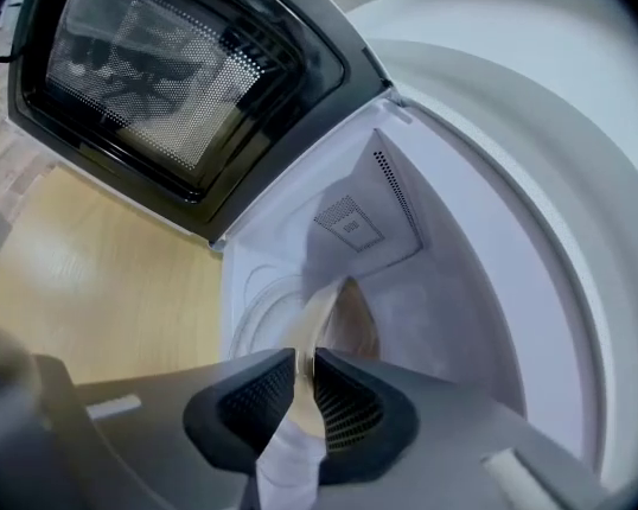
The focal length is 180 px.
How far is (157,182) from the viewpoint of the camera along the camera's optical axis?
12.7cm

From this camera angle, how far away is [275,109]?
109 millimetres

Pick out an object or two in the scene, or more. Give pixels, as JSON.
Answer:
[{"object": "open microwave", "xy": [436, 273]}, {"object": "translucent container", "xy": [343, 317]}]

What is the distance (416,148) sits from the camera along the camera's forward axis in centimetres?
8.6

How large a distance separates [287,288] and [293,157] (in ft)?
0.494

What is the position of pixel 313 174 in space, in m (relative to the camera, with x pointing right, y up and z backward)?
(-0.004, 0.068, -0.145)

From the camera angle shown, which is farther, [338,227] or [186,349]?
[338,227]

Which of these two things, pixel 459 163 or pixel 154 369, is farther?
pixel 154 369

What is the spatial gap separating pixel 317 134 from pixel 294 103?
28mm

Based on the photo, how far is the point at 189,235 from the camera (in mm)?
180

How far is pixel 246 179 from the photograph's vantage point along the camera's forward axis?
0.474 feet

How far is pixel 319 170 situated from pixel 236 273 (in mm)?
130

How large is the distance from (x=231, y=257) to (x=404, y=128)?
0.194 metres

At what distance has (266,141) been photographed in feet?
0.405

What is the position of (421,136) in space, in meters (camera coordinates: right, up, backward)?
(0.059, 0.067, -0.086)

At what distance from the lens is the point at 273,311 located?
190 millimetres

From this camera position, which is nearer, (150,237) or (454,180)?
(454,180)

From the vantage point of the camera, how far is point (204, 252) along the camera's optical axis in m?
0.193
